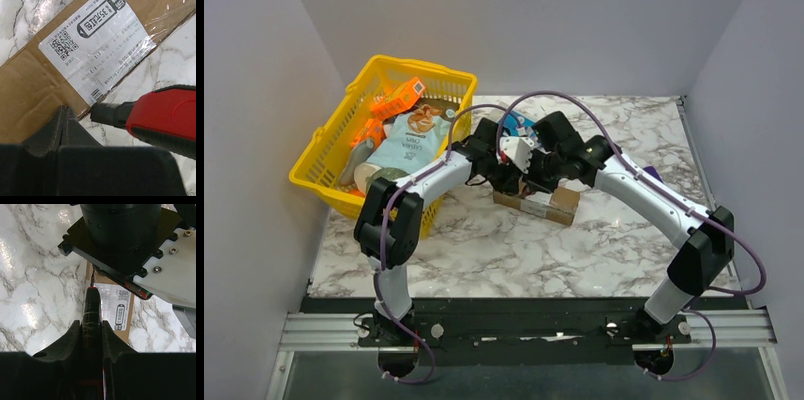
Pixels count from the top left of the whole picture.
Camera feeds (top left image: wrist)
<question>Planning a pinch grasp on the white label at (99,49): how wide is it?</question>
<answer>73 mm</answer>
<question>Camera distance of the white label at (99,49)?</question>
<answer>148 mm</answer>
